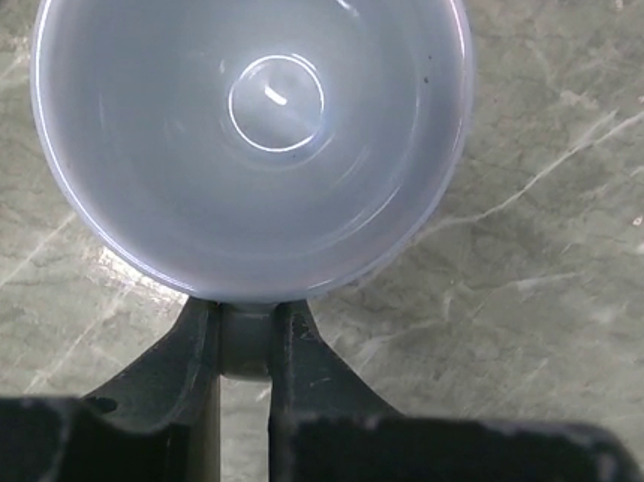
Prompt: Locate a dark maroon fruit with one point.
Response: not visible

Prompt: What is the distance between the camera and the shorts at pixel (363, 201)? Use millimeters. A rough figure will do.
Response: no shorts visible

Prompt: Locate a pale blue-white mug and estimate the distance from the camera (millimeters).
Response: (252, 92), 147 mm

